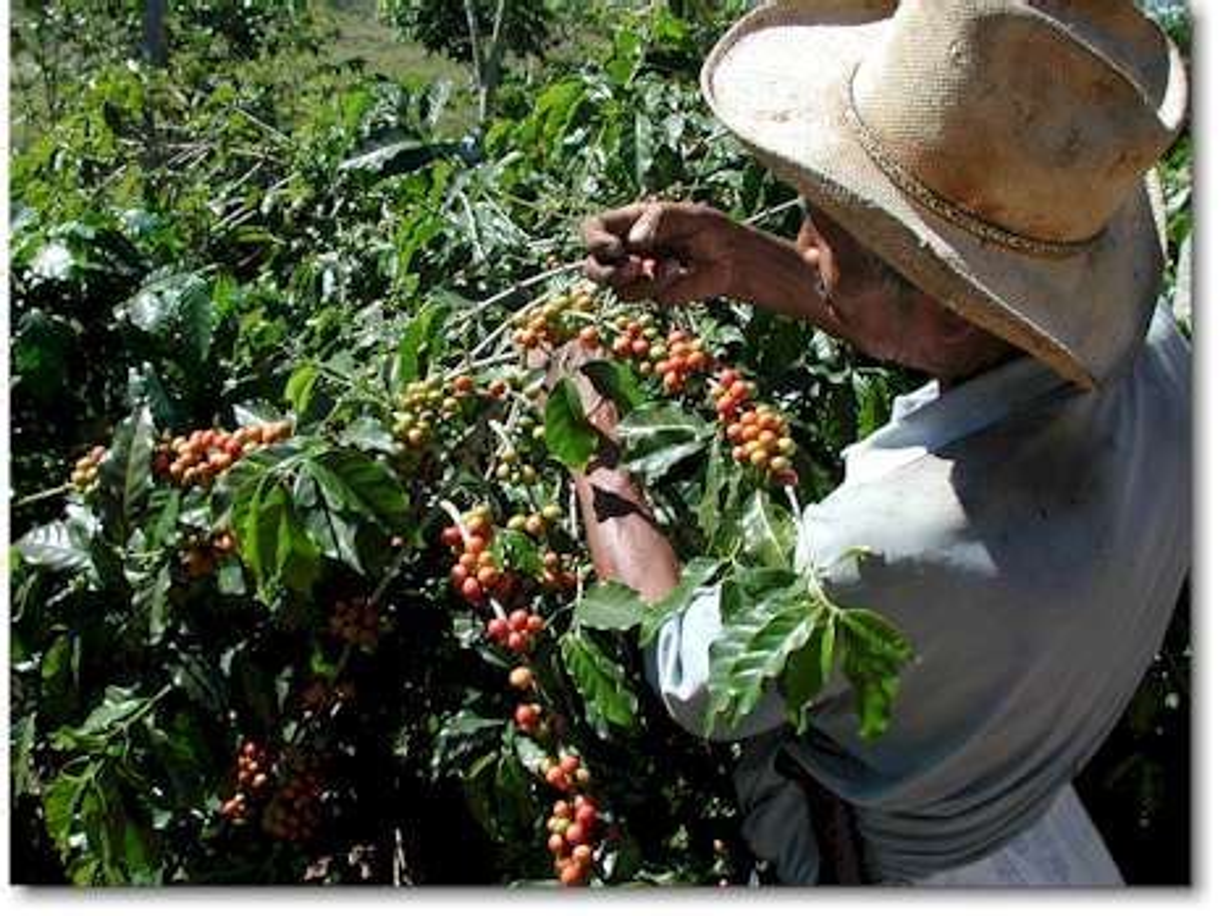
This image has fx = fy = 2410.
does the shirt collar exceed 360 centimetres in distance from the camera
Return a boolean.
False
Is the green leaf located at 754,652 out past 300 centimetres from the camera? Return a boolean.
False
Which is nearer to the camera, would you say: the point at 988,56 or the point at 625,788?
The point at 988,56
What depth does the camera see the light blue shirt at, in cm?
187 centimetres
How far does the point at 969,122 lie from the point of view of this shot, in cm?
183 centimetres
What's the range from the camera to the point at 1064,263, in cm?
188 centimetres
